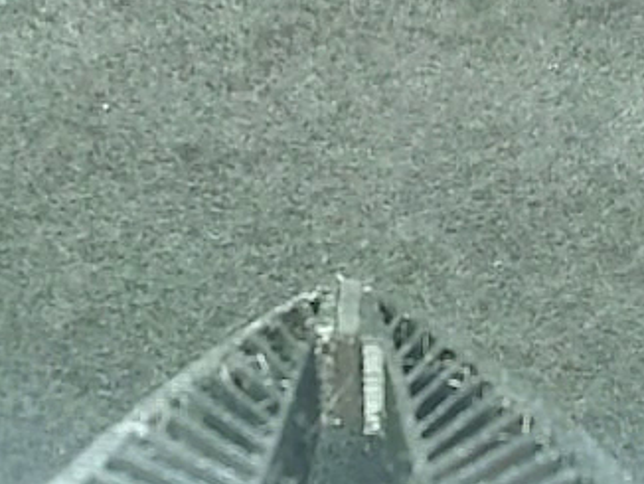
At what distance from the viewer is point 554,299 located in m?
0.146

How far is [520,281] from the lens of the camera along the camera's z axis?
0.482 feet

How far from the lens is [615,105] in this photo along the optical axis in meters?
0.148

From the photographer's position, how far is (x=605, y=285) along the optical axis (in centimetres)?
14.6

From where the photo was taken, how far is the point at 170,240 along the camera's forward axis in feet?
0.488

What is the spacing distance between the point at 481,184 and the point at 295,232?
0.032 meters

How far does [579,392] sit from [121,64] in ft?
0.304

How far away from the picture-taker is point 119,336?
148 mm

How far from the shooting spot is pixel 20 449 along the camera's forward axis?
0.484ft

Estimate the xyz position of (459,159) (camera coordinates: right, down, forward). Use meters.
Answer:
(0.023, -0.014, 0.148)

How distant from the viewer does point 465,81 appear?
0.489 ft

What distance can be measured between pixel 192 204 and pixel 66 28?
3.7 centimetres

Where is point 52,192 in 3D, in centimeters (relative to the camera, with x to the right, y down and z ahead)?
(-4.4, -0.8, 15.0)

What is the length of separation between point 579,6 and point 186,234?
7.7 cm

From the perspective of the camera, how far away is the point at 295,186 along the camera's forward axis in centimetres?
14.9

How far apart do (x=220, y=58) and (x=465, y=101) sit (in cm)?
4.2

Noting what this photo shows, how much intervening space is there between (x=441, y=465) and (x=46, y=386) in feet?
0.245

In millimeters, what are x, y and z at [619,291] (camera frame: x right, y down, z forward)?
(49, 8, 146)
